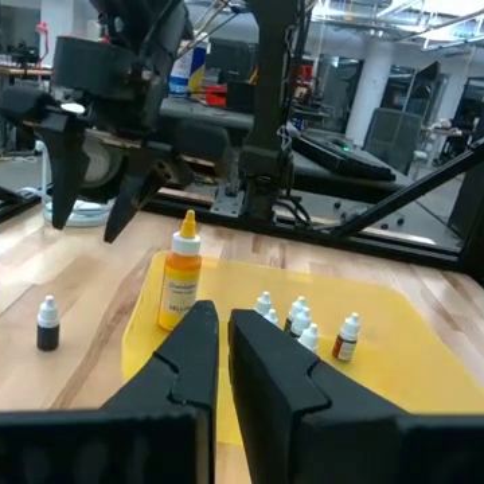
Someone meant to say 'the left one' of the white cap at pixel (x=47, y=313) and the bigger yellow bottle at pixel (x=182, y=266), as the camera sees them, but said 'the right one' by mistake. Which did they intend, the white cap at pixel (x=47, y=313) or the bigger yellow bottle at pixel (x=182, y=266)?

The white cap

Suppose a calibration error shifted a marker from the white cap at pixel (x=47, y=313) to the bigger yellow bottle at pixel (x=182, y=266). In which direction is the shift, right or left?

Right

